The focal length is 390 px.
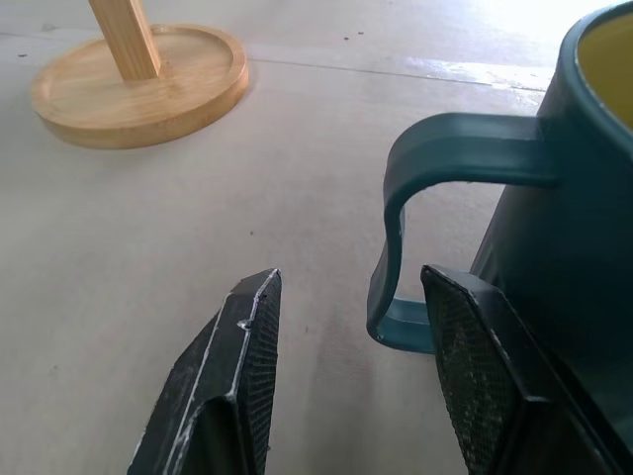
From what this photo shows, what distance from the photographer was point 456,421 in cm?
8.1

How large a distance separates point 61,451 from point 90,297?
0.052 meters

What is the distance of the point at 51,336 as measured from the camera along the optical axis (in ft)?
0.434

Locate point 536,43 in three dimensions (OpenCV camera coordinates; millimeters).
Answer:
(149, -131, 255)

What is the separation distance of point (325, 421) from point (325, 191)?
0.096 m

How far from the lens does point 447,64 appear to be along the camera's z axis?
0.242 meters

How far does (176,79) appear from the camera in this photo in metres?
0.229

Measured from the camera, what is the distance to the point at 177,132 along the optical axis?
20.4 centimetres

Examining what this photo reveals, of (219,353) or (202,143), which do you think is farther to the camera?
(202,143)

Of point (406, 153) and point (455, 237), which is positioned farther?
point (455, 237)

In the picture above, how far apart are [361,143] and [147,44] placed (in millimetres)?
138

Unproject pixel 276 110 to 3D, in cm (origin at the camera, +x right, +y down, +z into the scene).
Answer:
(-2.0, -7.3, 21.8)

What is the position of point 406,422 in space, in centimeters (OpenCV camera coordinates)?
(2.6, 5.1, 10.8)

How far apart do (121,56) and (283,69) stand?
0.096 meters

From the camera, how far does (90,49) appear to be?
0.835 feet

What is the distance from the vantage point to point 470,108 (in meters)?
0.210

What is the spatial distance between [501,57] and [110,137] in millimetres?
239

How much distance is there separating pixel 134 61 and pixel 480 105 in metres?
0.199

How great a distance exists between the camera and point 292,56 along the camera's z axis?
259mm

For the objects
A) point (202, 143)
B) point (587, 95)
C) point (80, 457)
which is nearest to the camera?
point (587, 95)

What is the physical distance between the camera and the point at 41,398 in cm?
11.9

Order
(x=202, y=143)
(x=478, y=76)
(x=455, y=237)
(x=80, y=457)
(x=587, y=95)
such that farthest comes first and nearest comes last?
(x=478, y=76) > (x=202, y=143) > (x=455, y=237) > (x=80, y=457) > (x=587, y=95)
